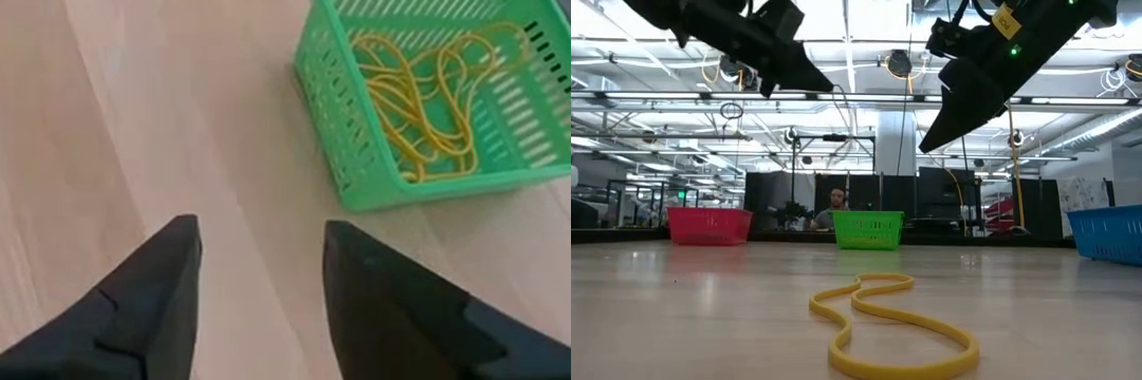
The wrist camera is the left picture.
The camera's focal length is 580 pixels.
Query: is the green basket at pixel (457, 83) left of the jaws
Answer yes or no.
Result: no
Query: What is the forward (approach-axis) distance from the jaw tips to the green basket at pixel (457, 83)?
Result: 23 centimetres
